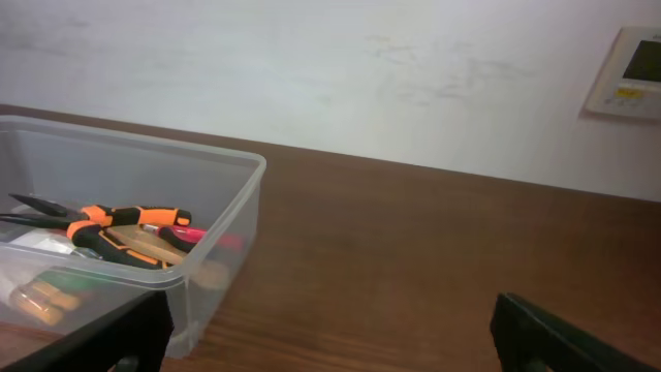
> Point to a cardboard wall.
This image doesn't seem to have a cardboard wall in it.
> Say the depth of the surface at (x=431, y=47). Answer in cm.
54.7 cm
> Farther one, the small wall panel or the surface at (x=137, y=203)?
the small wall panel
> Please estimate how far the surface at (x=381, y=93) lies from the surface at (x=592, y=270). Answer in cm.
39.6 cm
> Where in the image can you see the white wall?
(x=342, y=72)
